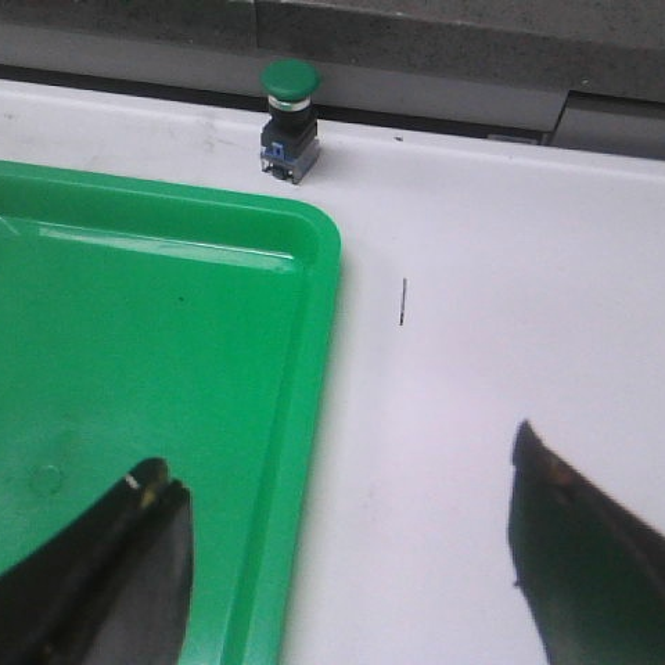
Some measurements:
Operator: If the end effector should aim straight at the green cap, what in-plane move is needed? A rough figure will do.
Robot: left by 3 cm, up by 6 cm
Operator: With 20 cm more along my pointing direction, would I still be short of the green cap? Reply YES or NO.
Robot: YES
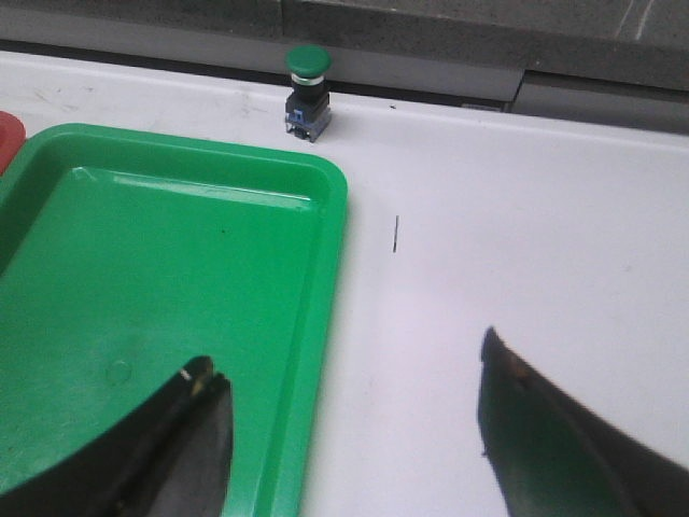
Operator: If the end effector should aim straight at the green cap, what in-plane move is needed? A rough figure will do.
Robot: left by 3 cm, up by 6 cm
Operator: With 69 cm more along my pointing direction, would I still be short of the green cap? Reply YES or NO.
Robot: NO
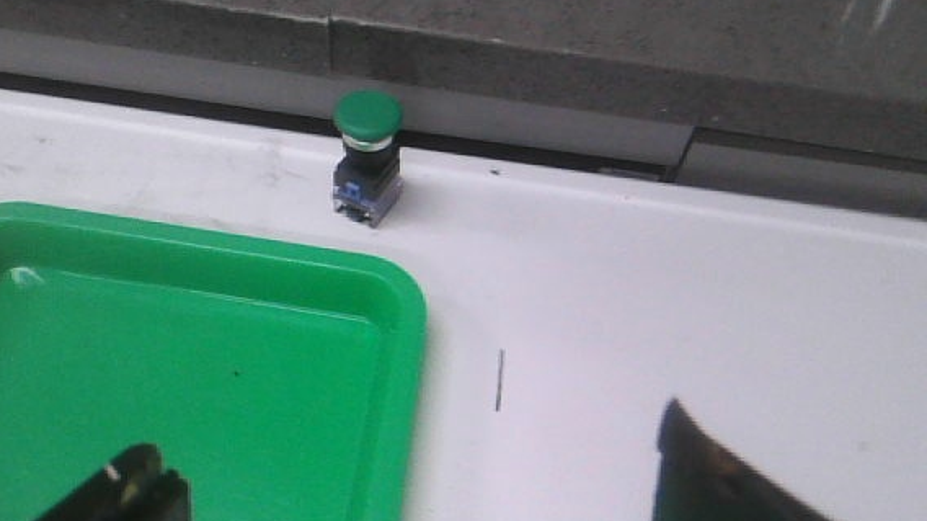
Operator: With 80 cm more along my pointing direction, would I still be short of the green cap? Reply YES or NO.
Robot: NO
